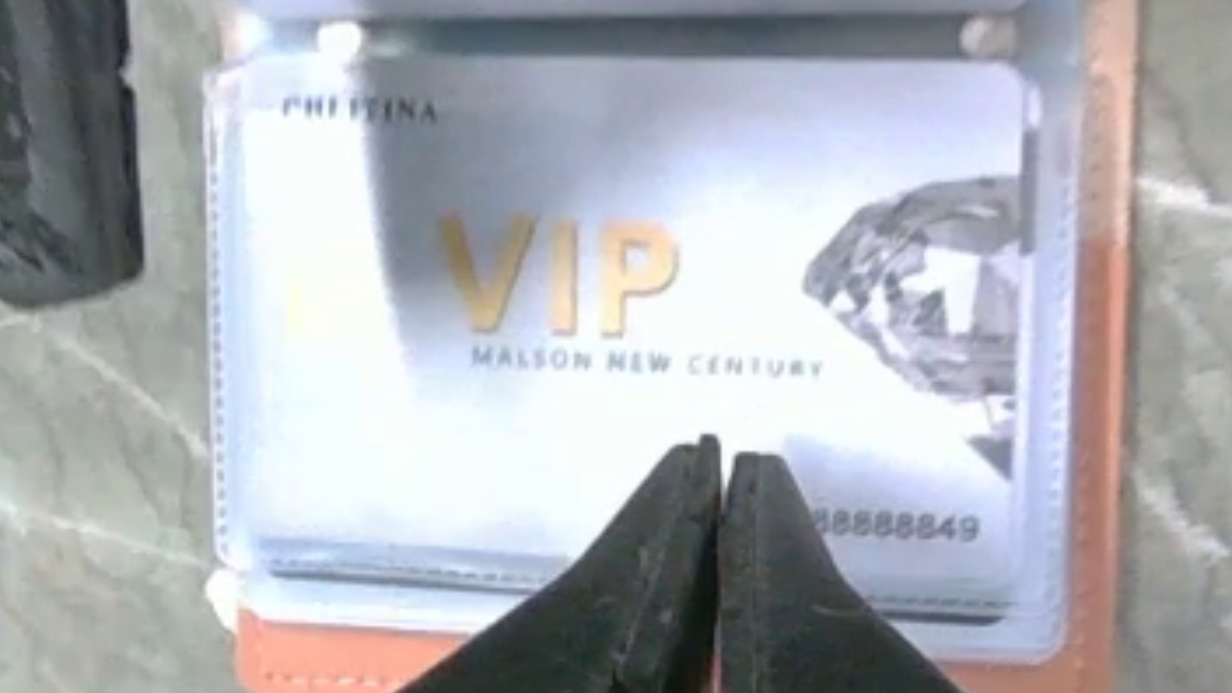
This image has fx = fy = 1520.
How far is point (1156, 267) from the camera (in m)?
0.17
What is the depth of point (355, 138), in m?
0.17
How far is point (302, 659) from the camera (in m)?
0.18
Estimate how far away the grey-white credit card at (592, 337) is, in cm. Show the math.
True size: about 9.0 cm
Edges: (215, 337), (1023, 337)
Size in pixels = 1023 - 215 = 808 px
Depth = focal length * true size / size in pixels = 1520 * 9.0 / 808 = 16.9 cm
